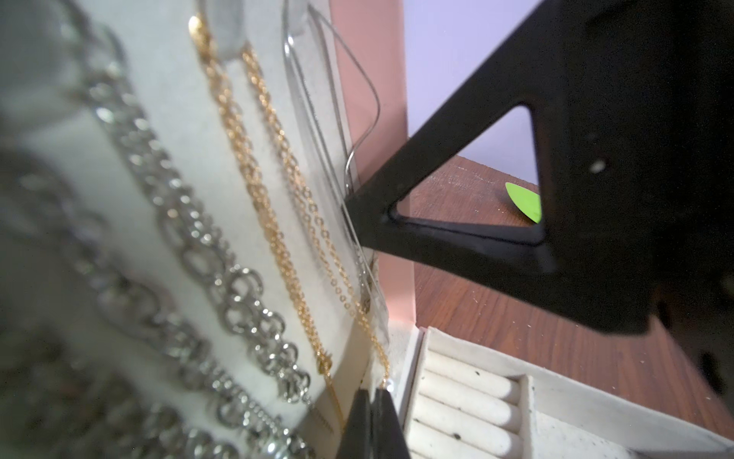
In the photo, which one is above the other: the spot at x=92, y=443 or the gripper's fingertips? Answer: The gripper's fingertips.
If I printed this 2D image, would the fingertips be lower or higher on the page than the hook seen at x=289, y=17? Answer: Lower.
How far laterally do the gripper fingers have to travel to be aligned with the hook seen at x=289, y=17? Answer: 1.9 cm to the left.
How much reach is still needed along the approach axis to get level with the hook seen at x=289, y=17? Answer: 1.7 cm.
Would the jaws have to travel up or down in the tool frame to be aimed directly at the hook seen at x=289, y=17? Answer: Up.
